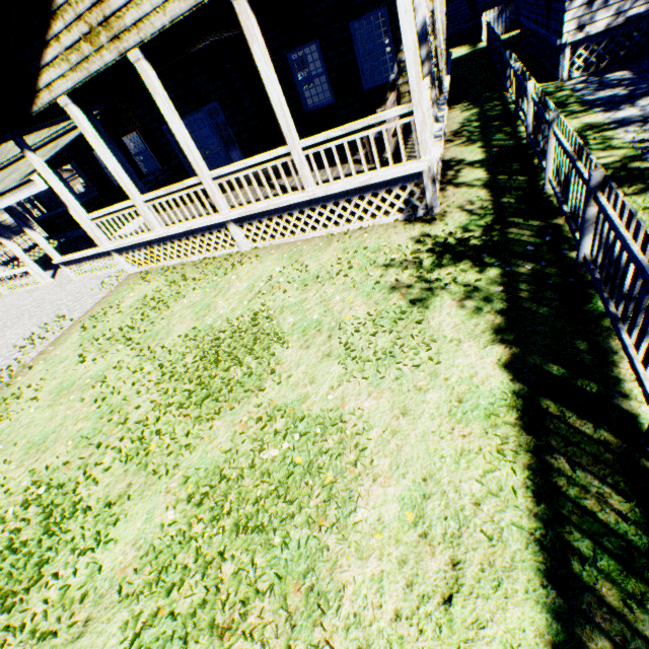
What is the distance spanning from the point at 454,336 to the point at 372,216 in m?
4.53

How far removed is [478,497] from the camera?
2836mm

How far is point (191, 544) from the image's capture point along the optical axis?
3396 mm

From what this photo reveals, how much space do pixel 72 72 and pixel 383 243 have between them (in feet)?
24.6

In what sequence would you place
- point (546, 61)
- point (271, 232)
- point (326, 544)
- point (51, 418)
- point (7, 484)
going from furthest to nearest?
point (546, 61), point (271, 232), point (51, 418), point (7, 484), point (326, 544)

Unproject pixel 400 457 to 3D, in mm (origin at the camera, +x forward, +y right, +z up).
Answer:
(3326, 774, -1367)

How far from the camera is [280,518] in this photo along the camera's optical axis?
3246 millimetres

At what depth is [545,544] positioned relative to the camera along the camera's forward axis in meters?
2.46

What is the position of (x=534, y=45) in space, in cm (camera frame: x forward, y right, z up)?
(1345, 872, 1158)

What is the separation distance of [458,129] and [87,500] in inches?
507

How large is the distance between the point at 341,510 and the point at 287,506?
0.57 m

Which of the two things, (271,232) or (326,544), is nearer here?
(326,544)

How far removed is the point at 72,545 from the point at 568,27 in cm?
1615

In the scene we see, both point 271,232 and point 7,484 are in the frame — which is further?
point 271,232

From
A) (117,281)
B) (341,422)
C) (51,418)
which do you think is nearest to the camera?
(341,422)

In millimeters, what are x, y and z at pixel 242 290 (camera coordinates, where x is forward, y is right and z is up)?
(7305, -1838, 765)

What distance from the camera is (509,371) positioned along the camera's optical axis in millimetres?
3607

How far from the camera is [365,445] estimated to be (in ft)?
11.7

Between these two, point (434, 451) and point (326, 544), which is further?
point (434, 451)

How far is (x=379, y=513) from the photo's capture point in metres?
3.01

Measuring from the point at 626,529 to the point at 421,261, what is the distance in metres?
4.28

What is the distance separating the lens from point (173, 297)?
8.35 meters

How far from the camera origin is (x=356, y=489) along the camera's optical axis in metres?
3.25
